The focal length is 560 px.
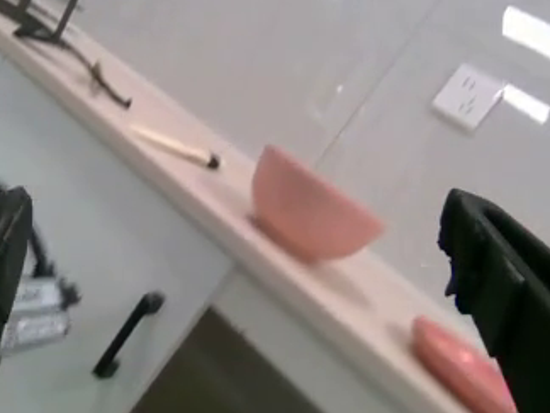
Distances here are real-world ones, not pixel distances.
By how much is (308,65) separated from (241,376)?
31.13 inches

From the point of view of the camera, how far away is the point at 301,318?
0.45 m

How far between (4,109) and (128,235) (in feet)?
0.78

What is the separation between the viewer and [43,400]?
53.7 cm

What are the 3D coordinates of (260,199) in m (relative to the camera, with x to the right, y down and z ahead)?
(-0.016, -0.006, 0.542)

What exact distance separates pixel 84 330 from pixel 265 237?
0.20 m

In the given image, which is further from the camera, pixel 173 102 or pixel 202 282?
pixel 173 102

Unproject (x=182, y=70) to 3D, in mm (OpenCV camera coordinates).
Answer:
(-213, -306, 1245)

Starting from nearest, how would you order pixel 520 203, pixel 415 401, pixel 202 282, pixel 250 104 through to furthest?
pixel 415 401
pixel 202 282
pixel 520 203
pixel 250 104

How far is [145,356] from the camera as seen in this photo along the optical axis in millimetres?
497

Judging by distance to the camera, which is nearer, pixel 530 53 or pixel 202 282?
pixel 202 282

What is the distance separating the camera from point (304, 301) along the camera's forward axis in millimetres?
438

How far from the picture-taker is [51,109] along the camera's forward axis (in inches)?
22.52

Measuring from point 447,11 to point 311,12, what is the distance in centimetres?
25.5

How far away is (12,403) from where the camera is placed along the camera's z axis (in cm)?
55.1

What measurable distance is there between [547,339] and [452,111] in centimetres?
98.2

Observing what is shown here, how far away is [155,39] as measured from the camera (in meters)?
1.28

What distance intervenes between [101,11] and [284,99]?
568 mm

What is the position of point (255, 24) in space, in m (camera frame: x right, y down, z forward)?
(-0.046, -0.382, 1.183)

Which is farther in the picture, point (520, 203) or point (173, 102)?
point (173, 102)

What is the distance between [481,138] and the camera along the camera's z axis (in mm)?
1000

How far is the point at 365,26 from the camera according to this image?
1.09m

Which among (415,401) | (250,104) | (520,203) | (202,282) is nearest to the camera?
(415,401)
